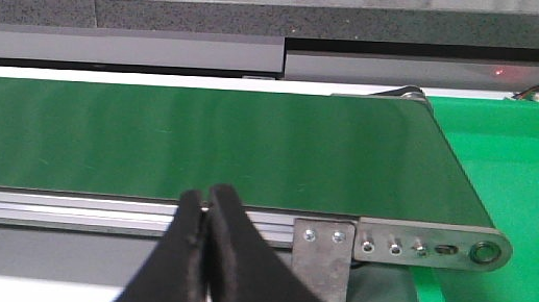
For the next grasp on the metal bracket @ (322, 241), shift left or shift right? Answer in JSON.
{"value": "right"}
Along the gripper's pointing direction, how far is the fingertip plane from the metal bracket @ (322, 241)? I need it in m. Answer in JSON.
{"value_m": 0.149}
